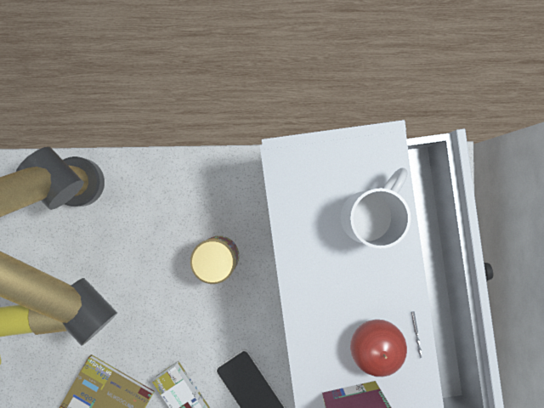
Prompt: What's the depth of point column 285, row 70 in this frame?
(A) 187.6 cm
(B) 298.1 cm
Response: A

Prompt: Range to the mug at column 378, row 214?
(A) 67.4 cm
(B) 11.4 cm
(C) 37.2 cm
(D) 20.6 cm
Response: A

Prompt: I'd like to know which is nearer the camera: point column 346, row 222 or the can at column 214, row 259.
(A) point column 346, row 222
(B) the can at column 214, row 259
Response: A

